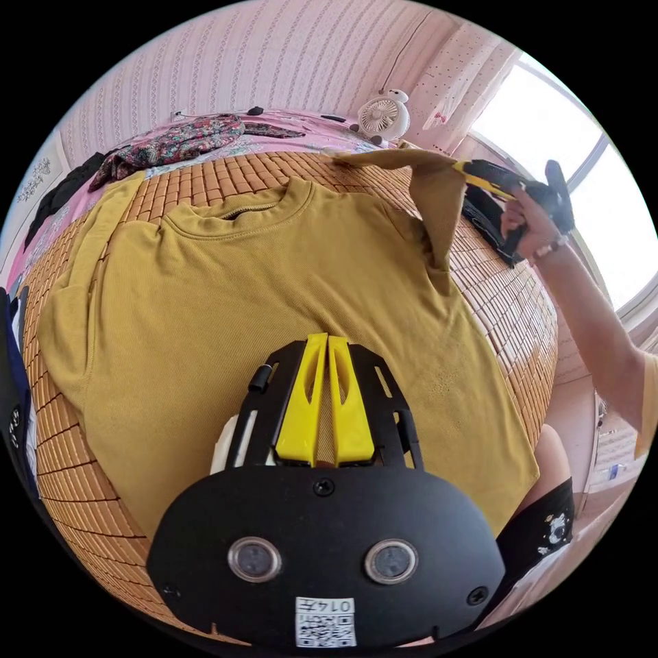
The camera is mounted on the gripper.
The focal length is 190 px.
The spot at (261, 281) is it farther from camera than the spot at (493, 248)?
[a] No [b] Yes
a
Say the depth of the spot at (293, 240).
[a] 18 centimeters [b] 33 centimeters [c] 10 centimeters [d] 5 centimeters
a
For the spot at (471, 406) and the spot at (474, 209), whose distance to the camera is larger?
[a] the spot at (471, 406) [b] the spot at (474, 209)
b
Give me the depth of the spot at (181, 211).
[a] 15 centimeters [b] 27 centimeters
a
